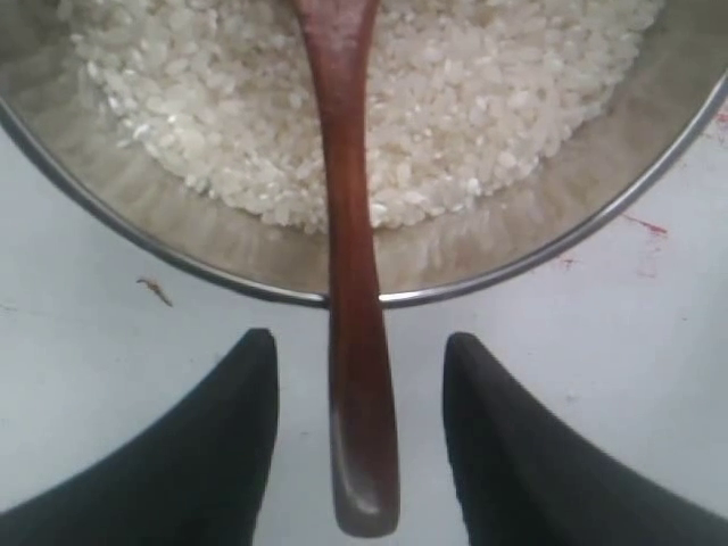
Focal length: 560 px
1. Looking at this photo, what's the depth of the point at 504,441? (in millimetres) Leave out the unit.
79
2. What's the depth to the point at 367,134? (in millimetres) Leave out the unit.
134
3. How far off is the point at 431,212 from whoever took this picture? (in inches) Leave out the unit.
5.6
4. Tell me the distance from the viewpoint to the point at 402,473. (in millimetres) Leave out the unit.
250
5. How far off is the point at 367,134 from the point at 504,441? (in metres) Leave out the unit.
0.080
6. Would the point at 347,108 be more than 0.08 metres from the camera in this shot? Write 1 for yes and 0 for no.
1
